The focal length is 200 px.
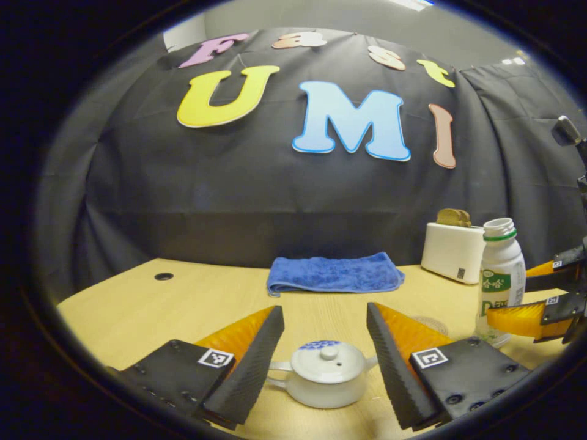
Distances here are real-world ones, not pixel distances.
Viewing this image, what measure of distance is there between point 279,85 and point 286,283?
2.408ft

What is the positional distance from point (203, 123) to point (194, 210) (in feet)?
1.048

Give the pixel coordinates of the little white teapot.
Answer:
(323,382)

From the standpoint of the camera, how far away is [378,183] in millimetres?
550

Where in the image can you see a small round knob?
(329, 352)

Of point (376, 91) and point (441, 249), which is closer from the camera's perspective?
point (441, 249)

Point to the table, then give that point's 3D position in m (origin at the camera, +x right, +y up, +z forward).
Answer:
(188,305), at (-0.227, -0.197, 0.325)

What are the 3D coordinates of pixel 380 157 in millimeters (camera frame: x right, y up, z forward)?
(268, 230, 540)

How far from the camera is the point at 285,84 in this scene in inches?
21.48

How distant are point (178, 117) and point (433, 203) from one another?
975 mm

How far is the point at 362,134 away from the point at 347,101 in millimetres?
158

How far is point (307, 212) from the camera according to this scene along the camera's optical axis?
55.9 centimetres

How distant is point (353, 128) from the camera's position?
538mm

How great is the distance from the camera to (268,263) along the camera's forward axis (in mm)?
576

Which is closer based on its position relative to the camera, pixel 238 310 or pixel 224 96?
pixel 238 310

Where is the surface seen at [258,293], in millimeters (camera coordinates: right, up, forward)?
(-87, -193, 419)

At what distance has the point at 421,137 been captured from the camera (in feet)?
1.752

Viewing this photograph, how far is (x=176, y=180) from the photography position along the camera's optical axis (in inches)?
20.90

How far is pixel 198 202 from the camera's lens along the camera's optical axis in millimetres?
547

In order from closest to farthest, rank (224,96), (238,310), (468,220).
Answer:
(238,310) → (468,220) → (224,96)
